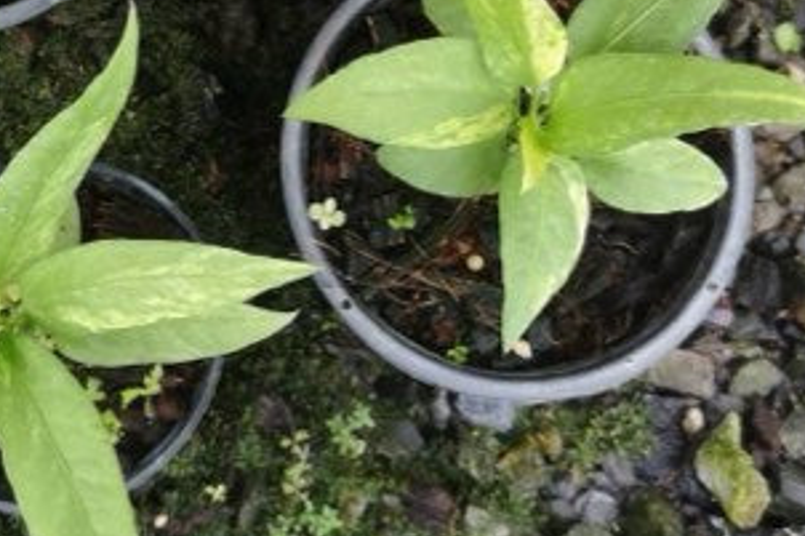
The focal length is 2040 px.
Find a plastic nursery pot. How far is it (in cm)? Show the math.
Location: (521, 374)
Edge pixels: (334, 12), (649, 364)
Size in pixels = √((649 − 334)² + (364 − 12)²) = 472 px
Physical size ≈ 12.9 cm
Distance = focal length × physical size ÷ size in pixels = 2040 × 12.9 ÷ 472 = 55.8 cm
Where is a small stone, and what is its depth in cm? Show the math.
Location: (734, 476)
Edge pixels: (715, 430), (755, 526)
Size in pixels = √((755 − 715)² + (526 − 430)²) = 104 px
Physical size ≈ 3.1 cm
Distance = focal length × physical size ÷ size in pixels = 2040 × 3.1 ÷ 104 = 60.8 cm
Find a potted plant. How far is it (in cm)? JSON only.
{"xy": [22, 350], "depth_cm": 44.9}
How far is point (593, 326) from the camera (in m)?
0.578
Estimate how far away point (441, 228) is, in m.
0.579
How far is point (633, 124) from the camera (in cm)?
45.8
